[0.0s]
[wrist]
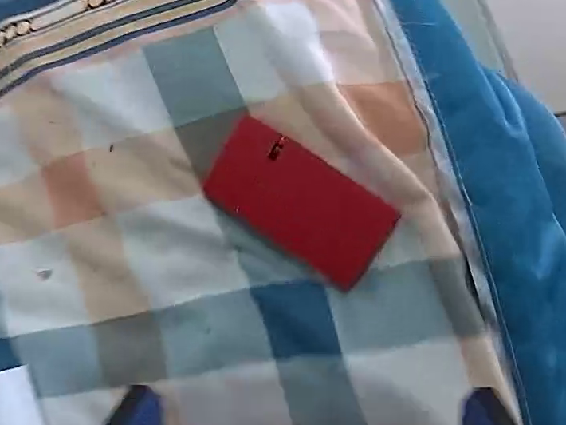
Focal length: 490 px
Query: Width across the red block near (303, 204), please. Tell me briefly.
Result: The red block near (303, 204): about 34 mm.
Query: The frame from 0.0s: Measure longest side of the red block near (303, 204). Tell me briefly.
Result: Around 65 mm long.
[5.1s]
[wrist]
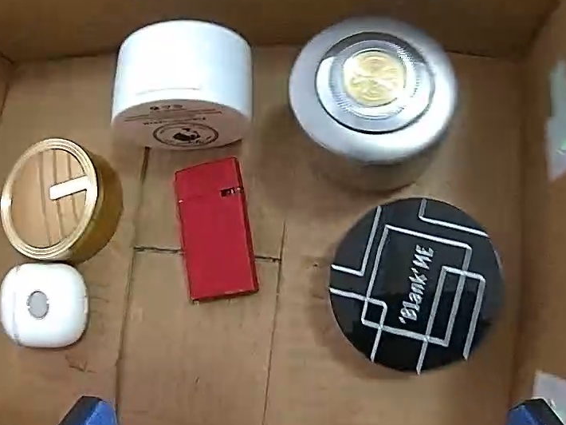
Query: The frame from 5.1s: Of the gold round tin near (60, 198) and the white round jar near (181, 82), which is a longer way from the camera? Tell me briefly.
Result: the gold round tin
